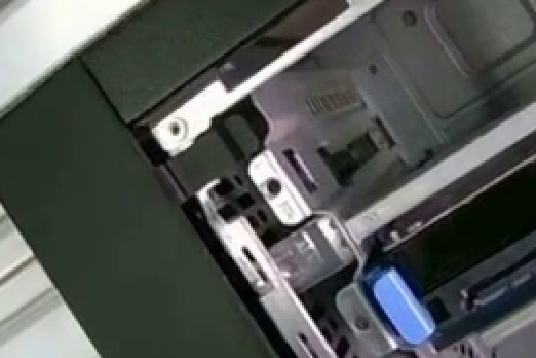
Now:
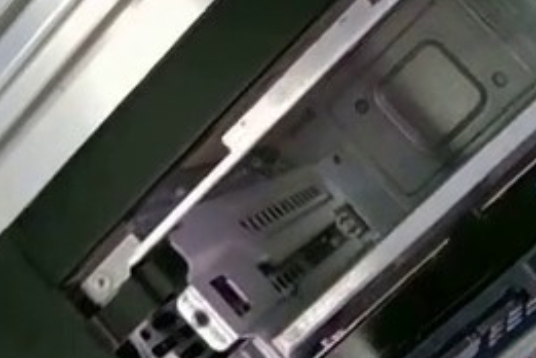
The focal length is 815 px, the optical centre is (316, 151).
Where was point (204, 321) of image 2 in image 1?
[276, 191]
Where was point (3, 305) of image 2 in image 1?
[61, 138]
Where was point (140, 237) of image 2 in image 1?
[227, 88]
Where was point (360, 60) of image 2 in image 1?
out of view
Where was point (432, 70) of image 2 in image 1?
out of view
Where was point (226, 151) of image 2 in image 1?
[339, 8]
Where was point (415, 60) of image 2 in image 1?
out of view
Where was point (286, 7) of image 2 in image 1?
out of view
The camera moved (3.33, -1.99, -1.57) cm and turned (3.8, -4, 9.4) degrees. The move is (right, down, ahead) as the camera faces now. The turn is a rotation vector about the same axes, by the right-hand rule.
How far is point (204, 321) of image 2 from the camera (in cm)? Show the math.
In image 1: (276, 191)
Lens distortion: small
Corrected for the turn = (276, 191) rotated by (-3.8, 4, -9.4) degrees = (344, 247)
Disparity in x = 344 - 204 = 140 px
Pixels from centre = 344 - 316 = 28 px
Depth = (focal length · move right - pixels from centre · move ahead) / disparity = (815 · 3.33 - 28 · (-1.57)) / 140 = (2713.95 - (-43.96)) / 140 = 2757.91 / 140 = 19.7 cm
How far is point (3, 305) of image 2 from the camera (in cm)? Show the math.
In image 1: (61, 138)
Lens distortion: small
Corrected for the turn = (61, 138) rotated by (-3.8, 4, -9.4) degrees = (127, 228)
Disparity in x = 127 - 3 = 124 px
Pixels from centre = 127 - 316 = -189 px
Depth = (focal length · move right - pixels from centre · move ahead) / disparity = (815 · 3.33 - (-189) · (-1.57)) / 124 = (2713.95 - 296.73) / 124 = 2417.22 / 124 = 19.5 cm
